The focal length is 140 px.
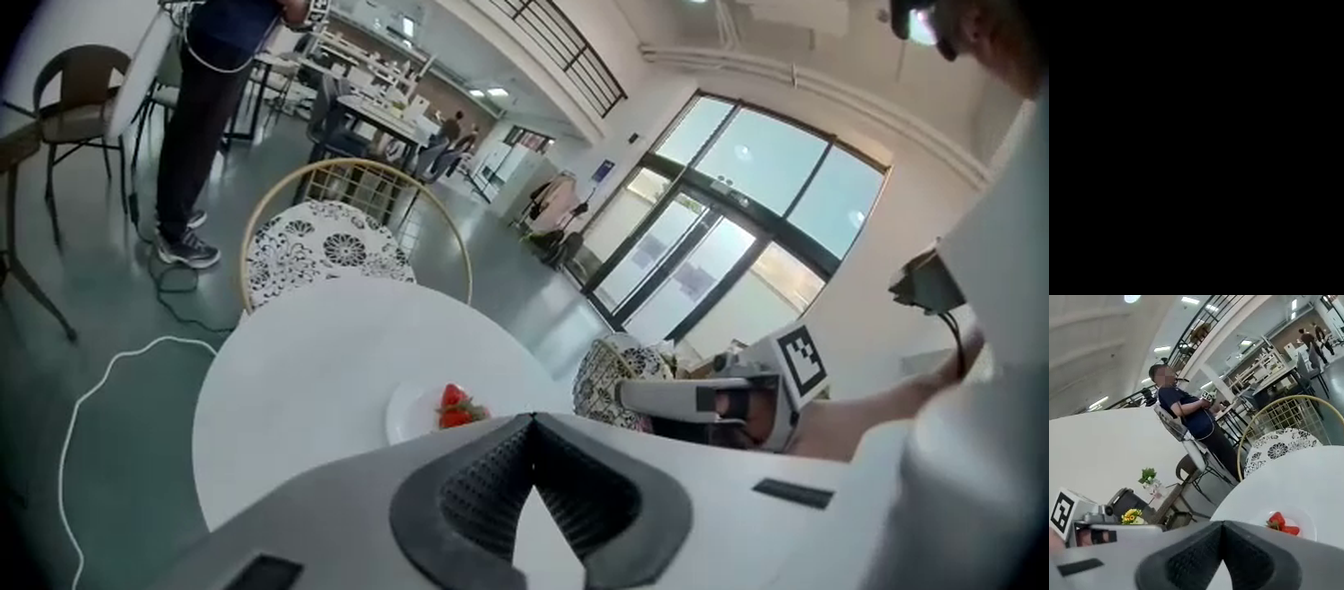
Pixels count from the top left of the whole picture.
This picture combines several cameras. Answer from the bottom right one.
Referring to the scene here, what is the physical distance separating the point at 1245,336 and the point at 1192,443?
4.794 m

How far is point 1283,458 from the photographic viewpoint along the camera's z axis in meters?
0.355

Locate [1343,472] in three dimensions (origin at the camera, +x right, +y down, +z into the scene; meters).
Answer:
(0.287, 0.054, 0.168)

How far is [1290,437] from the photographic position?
555mm

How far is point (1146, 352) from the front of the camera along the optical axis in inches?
188.02

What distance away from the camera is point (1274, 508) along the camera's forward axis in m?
0.254

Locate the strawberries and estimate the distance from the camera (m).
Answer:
[1280,524], 0.197 m

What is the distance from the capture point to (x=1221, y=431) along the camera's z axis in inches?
53.02

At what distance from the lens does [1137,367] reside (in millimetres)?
5213

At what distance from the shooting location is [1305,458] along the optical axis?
0.922 feet

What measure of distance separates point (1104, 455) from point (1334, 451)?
3237 millimetres

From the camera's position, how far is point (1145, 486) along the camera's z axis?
47.63 inches

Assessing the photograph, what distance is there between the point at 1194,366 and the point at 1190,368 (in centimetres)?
18.8

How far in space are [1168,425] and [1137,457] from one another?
5.918ft

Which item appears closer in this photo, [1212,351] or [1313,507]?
[1313,507]

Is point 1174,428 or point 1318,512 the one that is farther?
point 1174,428

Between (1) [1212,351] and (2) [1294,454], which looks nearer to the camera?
(2) [1294,454]

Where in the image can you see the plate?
(1298, 521)

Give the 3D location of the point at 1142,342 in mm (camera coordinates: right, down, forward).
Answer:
(-2063, -3565, 4354)
